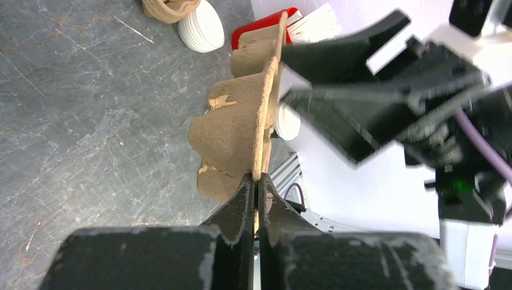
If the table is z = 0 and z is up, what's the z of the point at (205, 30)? 52 millimetres
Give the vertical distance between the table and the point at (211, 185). 277 millimetres
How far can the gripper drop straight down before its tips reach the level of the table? 321 millimetres
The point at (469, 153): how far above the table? 427 millimetres
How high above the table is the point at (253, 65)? 286 millimetres
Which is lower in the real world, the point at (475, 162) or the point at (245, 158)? The point at (245, 158)
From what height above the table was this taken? 412 millimetres
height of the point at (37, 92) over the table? 0 millimetres
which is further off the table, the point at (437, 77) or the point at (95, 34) The point at (437, 77)
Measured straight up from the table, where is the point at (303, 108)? 326 millimetres
